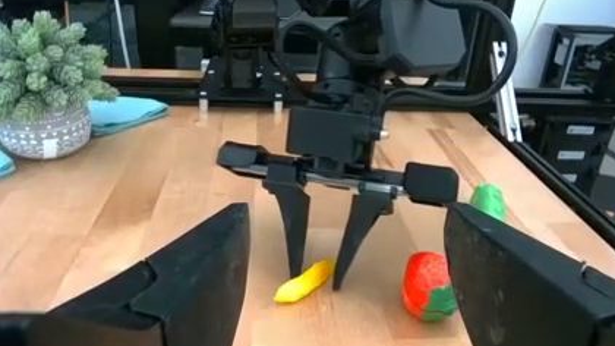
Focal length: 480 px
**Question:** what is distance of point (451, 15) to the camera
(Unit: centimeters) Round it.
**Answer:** ~31 cm.

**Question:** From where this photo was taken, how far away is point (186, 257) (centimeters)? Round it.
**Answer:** ~8 cm.

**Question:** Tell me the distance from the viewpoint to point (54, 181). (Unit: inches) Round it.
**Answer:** ~19 in.

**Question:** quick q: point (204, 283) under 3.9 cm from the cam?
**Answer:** No.

